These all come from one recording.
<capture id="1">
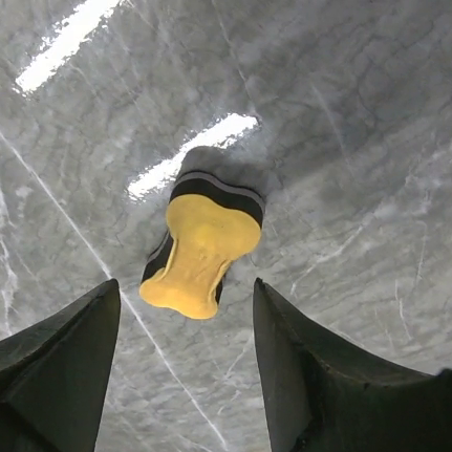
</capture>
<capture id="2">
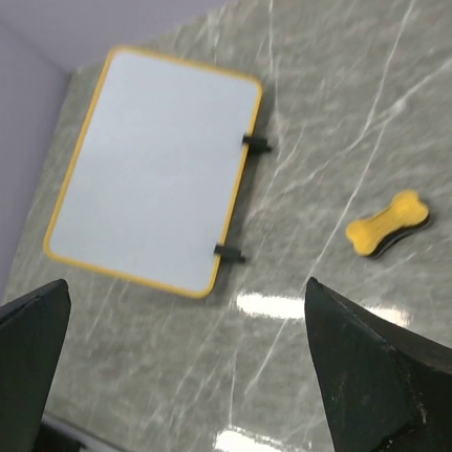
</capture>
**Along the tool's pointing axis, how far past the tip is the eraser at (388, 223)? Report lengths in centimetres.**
18.3 cm.

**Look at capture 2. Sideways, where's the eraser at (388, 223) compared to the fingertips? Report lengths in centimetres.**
18.4 cm to the right.

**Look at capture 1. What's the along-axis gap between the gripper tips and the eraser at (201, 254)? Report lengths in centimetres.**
2.3 cm.

